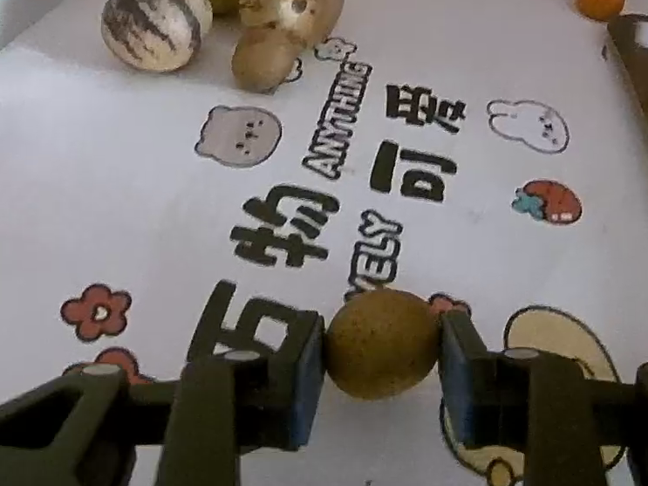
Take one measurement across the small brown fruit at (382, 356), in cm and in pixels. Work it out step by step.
Physical size ~ 2.7 cm
Edges: (382, 287), (382, 399)
Apparent size = 399 - 287 = 112 px
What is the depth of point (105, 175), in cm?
22.4
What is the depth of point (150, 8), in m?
0.248
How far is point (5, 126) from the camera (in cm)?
23.2
